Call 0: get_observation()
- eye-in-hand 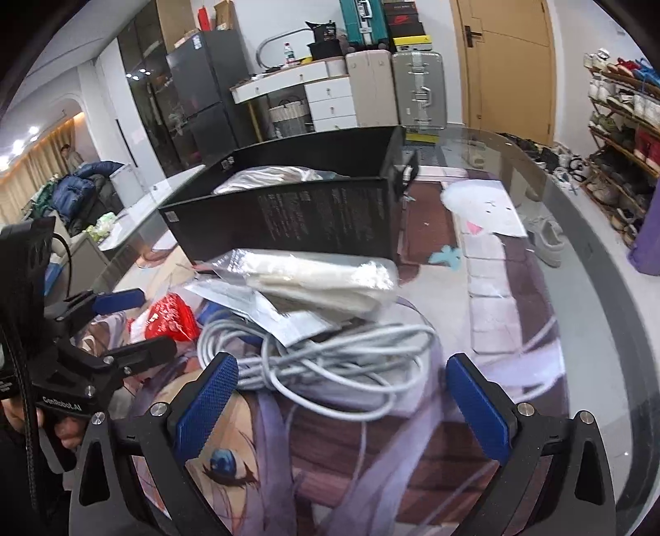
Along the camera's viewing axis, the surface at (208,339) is 140 millimetres out.
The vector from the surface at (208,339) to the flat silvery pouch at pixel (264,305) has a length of 50 millimetres.
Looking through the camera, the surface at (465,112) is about 1646 millimetres away.
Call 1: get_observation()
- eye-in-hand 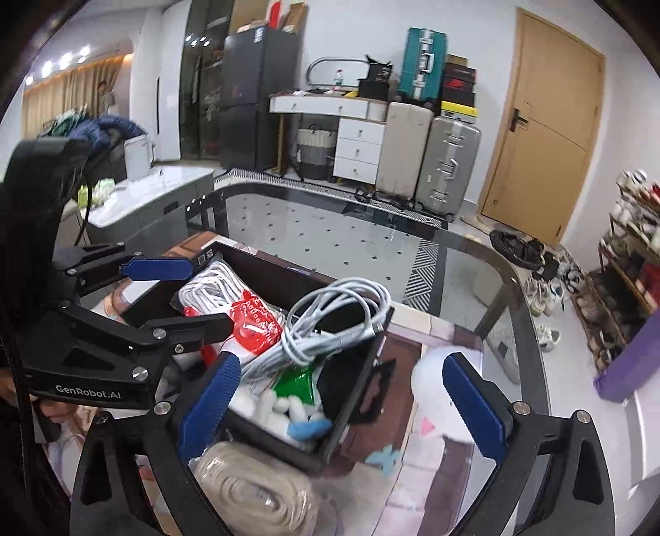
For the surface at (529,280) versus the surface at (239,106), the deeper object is the surface at (239,106).
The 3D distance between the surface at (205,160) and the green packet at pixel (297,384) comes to 2979 millimetres.
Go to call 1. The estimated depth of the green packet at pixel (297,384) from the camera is 173 millimetres.
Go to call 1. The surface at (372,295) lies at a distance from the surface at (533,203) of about 2406 millimetres.
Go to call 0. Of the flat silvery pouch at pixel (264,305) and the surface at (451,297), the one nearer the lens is the flat silvery pouch at pixel (264,305).
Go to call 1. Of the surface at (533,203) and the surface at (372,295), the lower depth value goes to the surface at (372,295).
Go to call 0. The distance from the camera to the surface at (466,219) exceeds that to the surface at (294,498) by 116 millimetres.
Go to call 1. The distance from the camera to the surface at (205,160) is 2281 millimetres.
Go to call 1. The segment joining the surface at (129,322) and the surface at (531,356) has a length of 440 millimetres.
